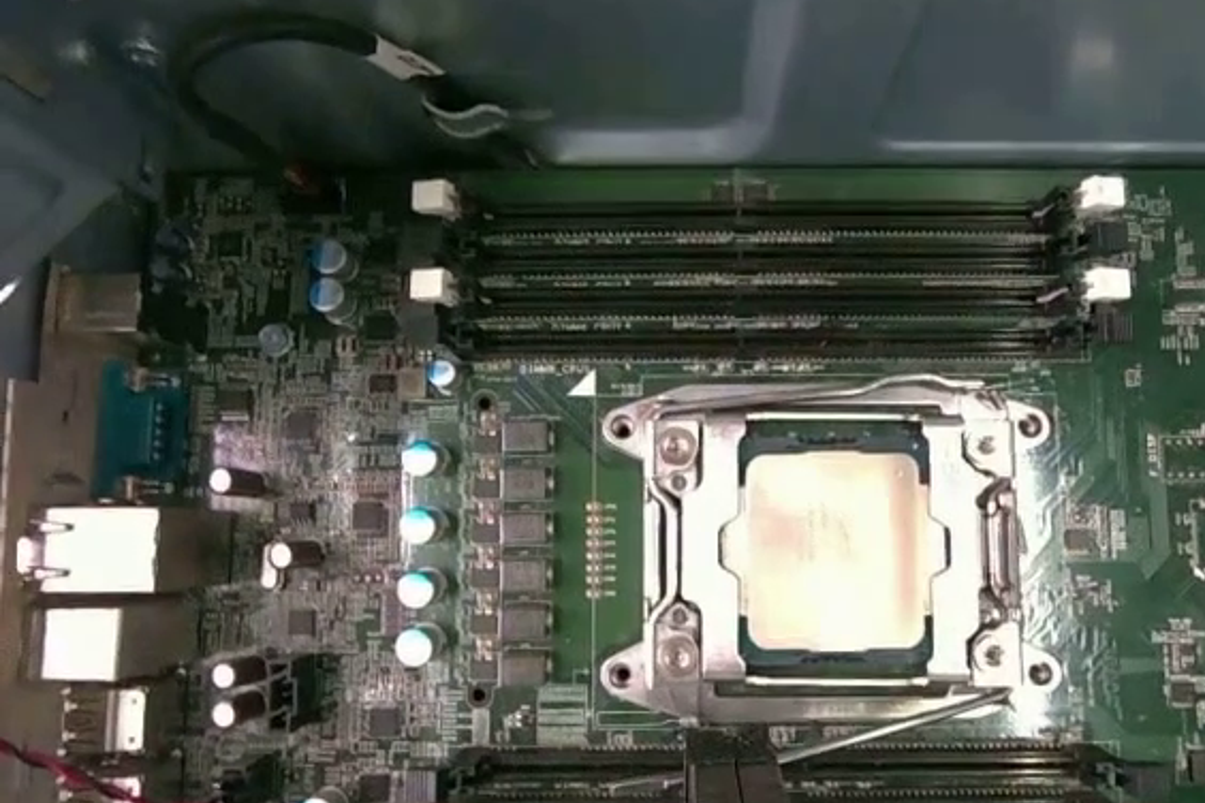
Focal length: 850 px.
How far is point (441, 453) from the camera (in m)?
0.191
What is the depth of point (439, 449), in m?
0.191
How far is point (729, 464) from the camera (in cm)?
18.8
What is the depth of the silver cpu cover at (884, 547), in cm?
18.8
